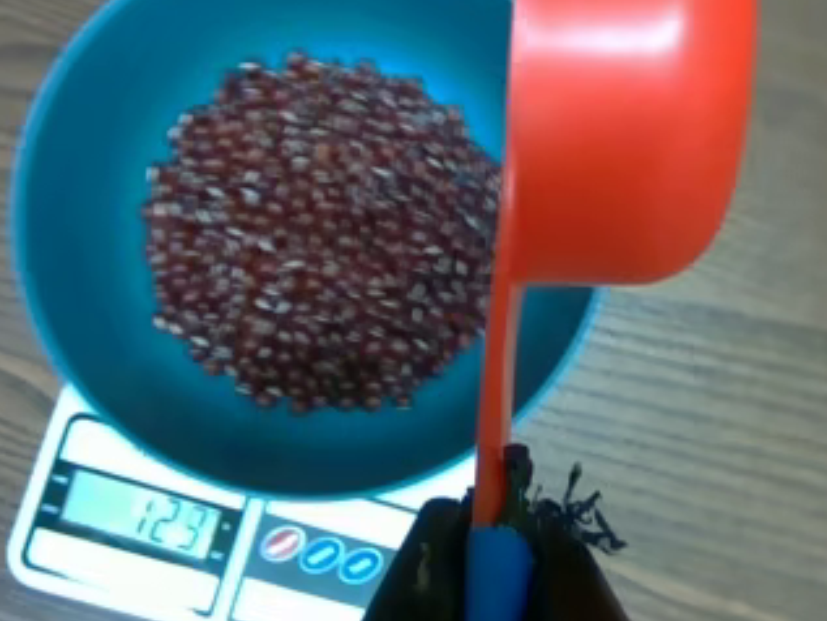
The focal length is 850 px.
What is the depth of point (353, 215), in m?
0.289
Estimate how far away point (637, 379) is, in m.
0.349
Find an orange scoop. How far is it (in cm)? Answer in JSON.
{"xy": [635, 32], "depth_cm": 9.1}
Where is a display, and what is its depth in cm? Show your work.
Location: (113, 504)
Opposite edges: (69, 493), (212, 535)
Size in the image = √((212 - 69)² + (535 - 493)²) = 149 px
Actual size ≈ 5.1 cm
Depth = focal length × actual size / size in the image = 850 × 5.1 / 149 = 29.1 cm
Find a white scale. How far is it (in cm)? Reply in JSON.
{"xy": [228, 564], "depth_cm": 29.7}
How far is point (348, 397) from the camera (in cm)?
28.6
